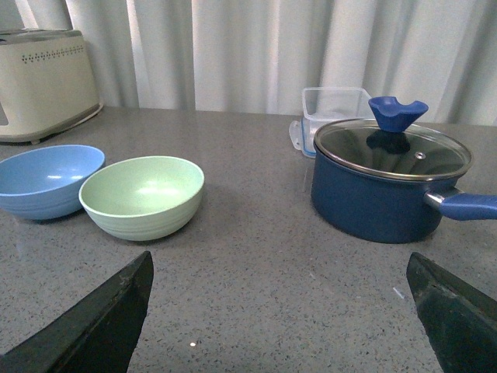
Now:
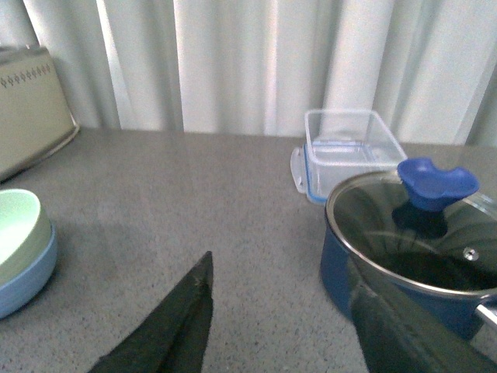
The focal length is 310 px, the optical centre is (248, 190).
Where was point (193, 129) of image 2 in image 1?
[204, 108]
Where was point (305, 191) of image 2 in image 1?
[301, 148]
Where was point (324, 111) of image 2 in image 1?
[319, 89]
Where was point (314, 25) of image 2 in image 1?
[311, 14]
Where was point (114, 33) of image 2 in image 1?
[139, 20]
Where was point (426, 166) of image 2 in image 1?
[392, 101]
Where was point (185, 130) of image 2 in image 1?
[197, 108]
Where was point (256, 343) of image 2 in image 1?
[258, 238]
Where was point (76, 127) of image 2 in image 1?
[100, 105]
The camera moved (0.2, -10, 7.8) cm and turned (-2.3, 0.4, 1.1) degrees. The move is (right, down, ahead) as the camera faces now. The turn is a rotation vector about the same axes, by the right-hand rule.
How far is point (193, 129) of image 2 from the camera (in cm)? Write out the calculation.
In image 1: (204, 108)
Lens distortion: small
With the camera's turn undone = (204, 108) rotated by (2.3, -0.4, -1.1) degrees = (200, 95)
Shift in y = 95 - 129 = -34 px
Pixels from centre = 95 - 190 = -95 px
Depth = (focal length × move down - pixels from centre × move ahead) / shift = (310 × (-10) - (-95) × 7.8) / (-34) = (-3100 - (-741)) / (-34) = -2359 / (-34) = 69.4 cm
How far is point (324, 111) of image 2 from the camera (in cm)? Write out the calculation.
In image 1: (319, 89)
Lens distortion: small
With the camera's turn undone = (319, 89) rotated by (2.3, -0.4, -1.1) degrees = (316, 74)
Shift in y = 74 - 111 = -37 px
Pixels from centre = 74 - 190 = -116 px
Depth = (focal length × move down - pixels from centre × move ahead) / shift = (310 × (-10) - (-116) × 7.8) / (-37) = (-3100 - (-904.8)) / (-37) = -2195.2 / (-37) = 59.3 cm
